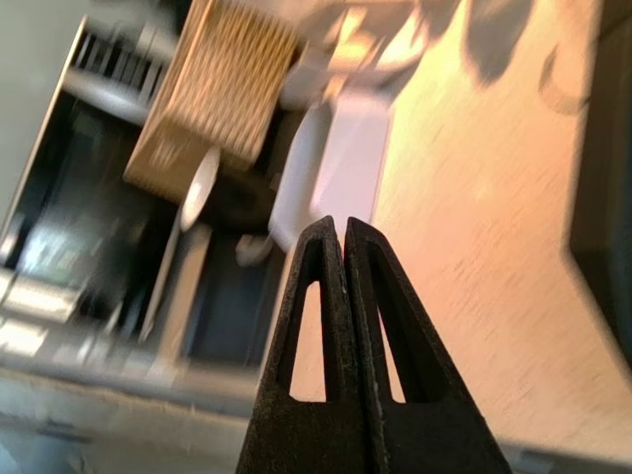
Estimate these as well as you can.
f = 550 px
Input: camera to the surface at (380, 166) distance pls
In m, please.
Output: 0.531 m.
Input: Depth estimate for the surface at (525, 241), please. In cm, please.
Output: The depth is 34.9 cm.
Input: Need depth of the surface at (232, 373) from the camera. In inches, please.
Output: Maybe 26.2 in.
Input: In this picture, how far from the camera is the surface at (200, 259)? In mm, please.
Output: 913 mm.
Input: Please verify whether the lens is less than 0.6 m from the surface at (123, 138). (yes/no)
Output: No.
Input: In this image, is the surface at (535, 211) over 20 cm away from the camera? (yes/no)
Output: Yes.
